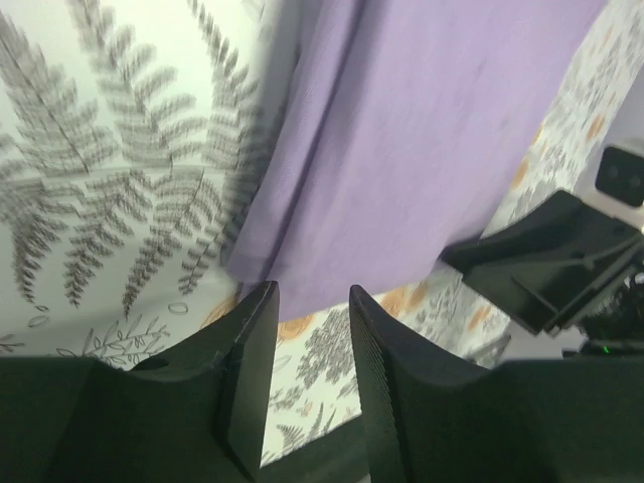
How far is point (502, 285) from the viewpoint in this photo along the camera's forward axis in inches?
10.94

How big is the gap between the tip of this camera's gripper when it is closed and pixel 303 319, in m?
0.070

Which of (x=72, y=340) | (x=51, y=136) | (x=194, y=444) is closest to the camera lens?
(x=194, y=444)

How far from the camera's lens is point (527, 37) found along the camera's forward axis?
0.206m

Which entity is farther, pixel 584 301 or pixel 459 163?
pixel 584 301

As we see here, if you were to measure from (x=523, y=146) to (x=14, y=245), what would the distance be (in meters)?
0.293

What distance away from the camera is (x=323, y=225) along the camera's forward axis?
0.153 meters

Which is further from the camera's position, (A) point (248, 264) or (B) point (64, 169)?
(A) point (248, 264)

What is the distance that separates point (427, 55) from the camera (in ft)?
0.501

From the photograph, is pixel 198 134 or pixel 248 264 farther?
pixel 248 264

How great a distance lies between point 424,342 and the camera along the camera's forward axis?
0.090m

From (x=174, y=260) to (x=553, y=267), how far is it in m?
0.253

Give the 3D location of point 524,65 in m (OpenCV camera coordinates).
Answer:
(0.116, -0.099, 0.215)

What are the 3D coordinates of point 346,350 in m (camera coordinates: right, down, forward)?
(0.022, 0.073, 0.272)

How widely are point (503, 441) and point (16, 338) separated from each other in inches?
5.12

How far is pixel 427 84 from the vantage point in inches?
6.32

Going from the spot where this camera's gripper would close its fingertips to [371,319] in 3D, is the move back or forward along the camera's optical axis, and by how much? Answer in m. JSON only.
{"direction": "back", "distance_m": 0.046}

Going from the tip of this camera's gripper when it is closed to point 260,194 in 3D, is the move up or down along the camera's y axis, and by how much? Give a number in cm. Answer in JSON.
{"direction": "up", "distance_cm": 3.6}

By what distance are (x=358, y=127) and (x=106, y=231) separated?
3.51 inches

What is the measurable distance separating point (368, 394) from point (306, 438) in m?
0.222

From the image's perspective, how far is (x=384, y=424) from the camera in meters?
0.069

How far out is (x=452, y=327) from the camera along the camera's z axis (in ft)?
1.444

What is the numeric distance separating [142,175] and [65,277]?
37mm

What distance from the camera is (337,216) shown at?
15.8cm

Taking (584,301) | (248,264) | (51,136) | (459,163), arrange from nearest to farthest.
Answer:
1. (51,136)
2. (248,264)
3. (459,163)
4. (584,301)

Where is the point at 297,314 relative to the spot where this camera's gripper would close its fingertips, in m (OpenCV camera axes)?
(-0.006, 0.013, 0.029)

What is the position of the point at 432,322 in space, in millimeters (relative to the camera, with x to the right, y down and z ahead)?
(114, 75, 380)
